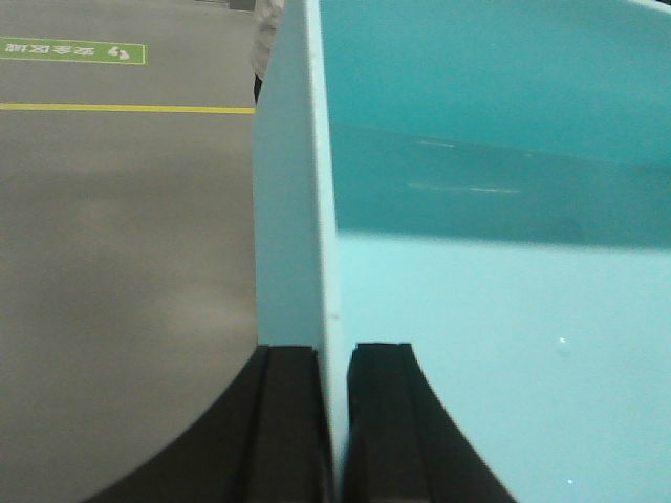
Q: How far away does the blue bin seen at x=503, y=314 sit from the point where this was shot?
A: about 9.7 inches
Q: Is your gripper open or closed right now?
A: It looks slightly open, with the container's edge between the two dark fingers.
Q: What's the camera's distance to the spot at pixel x=262, y=305?
A: about 8.6 inches
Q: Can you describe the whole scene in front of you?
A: A pale turquoise, smooth-walled container fills the right side of my view, with its near edge running down the middle between two dark gripper fingers. To the left is a plain grey-brown floor with a yellow line across it and a green sign with white markings. Part of something pale and dark, possibly a person, shows at the top behind the container's edge.
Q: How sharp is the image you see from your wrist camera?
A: Somewhat soft and blurry.
Q: From where this photo was taken, how far away is the spot at pixel x=107, y=368?
A: about 53.9 inches
